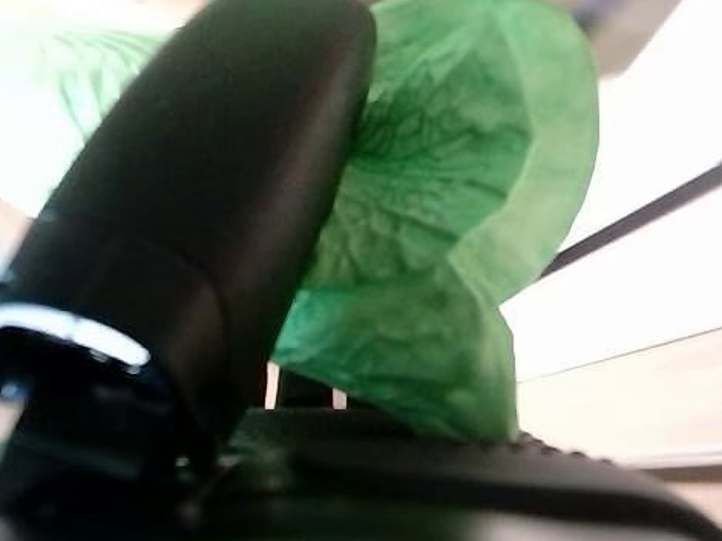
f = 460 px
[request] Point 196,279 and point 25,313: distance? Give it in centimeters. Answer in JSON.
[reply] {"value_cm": 1.7}
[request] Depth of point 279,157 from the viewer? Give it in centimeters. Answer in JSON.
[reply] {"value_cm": 6.1}
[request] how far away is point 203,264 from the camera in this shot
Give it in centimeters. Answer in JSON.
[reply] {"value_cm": 5.2}
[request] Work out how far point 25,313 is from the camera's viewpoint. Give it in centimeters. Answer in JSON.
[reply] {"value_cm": 4.5}
